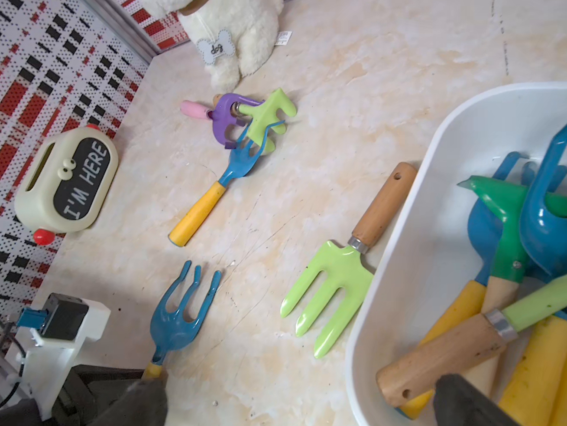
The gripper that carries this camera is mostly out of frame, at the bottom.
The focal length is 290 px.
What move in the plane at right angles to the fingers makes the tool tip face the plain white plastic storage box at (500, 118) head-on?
It needs 15.3 centimetres right and 6.3 centimetres up.
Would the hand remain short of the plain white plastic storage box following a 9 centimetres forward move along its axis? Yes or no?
Yes
